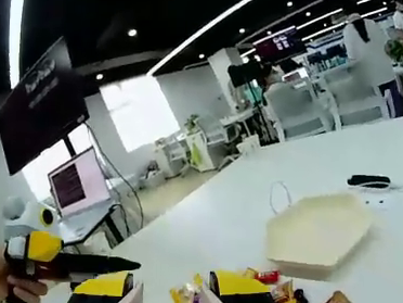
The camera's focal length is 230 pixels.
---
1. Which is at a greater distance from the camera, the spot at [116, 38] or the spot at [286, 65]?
spot at [116, 38]
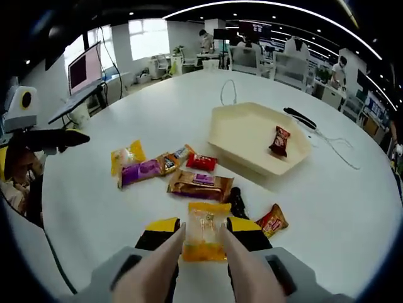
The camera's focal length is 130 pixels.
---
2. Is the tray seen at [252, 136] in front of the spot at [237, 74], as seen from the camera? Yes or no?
Yes
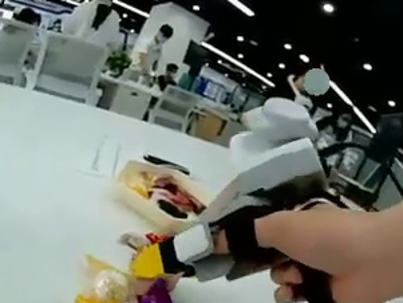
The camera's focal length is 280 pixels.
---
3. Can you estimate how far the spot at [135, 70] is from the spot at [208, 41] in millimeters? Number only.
2668
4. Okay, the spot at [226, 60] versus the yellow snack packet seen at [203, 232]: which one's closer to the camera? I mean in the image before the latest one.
yellow snack packet seen at [203, 232]
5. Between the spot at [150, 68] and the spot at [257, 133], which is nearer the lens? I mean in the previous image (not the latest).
spot at [257, 133]
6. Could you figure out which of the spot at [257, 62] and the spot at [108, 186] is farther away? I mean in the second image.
spot at [257, 62]
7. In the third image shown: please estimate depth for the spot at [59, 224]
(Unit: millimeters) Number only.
292
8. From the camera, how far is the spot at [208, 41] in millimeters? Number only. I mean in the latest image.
5897
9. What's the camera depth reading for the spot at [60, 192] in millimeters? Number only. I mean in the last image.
360
